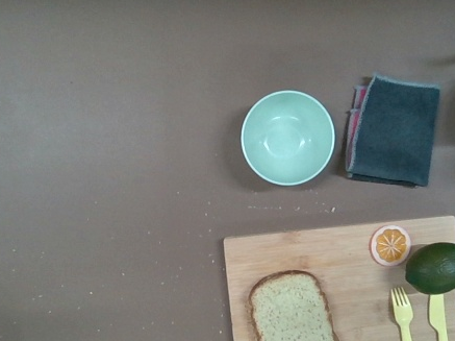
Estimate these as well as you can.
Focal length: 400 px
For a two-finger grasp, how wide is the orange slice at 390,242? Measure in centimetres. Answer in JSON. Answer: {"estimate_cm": 5.7}
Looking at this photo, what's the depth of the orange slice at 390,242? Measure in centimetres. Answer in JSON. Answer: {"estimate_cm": 56.3}
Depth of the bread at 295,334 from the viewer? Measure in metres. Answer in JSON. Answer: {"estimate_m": 0.562}
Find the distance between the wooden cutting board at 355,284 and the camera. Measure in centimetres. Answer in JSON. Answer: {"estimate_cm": 57.2}
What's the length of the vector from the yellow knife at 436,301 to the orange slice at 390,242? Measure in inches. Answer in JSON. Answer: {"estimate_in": 4.3}
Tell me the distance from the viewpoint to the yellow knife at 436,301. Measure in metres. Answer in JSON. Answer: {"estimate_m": 0.571}
